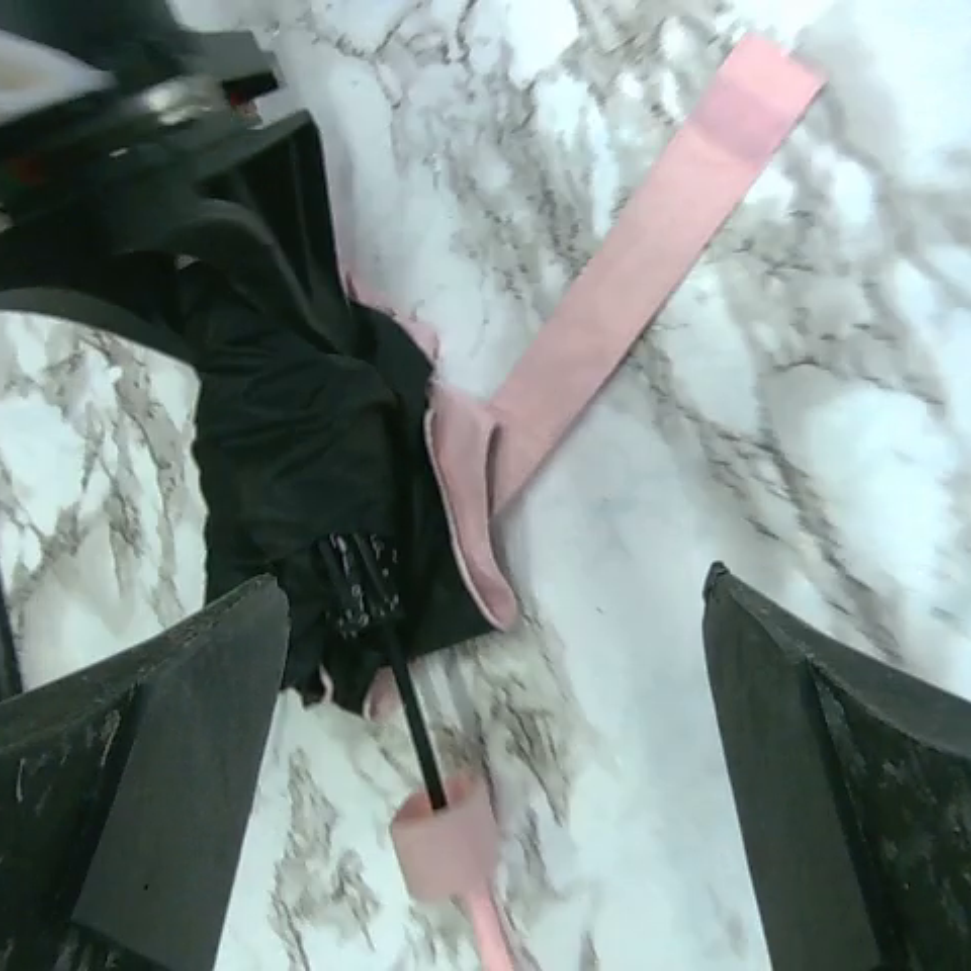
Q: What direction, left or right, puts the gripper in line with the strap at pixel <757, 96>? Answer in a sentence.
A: I'd say right.
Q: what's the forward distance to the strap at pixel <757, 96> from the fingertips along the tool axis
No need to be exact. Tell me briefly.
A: 18 cm or so.
